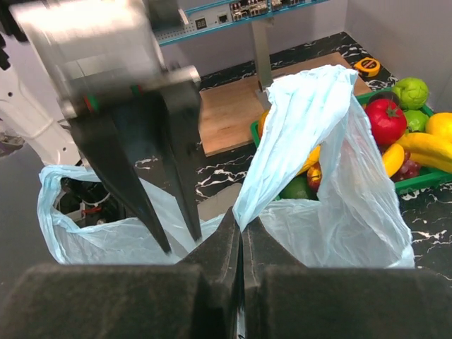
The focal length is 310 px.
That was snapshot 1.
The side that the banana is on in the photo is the right.
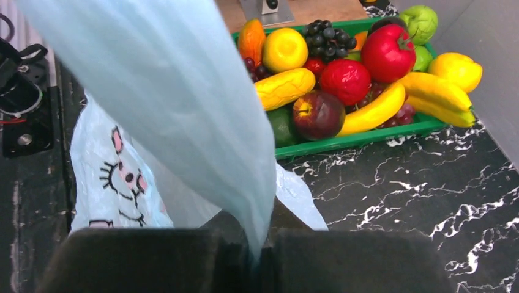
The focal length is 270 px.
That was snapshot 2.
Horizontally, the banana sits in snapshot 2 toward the right.
